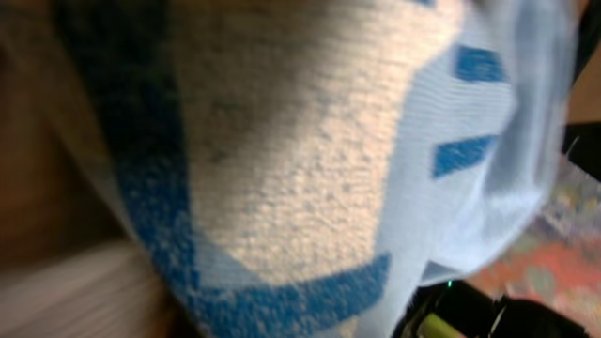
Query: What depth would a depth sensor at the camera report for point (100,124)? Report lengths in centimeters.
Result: 6.1 cm
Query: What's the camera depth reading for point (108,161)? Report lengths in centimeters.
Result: 6.4 cm
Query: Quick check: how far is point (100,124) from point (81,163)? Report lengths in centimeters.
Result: 1.3 cm
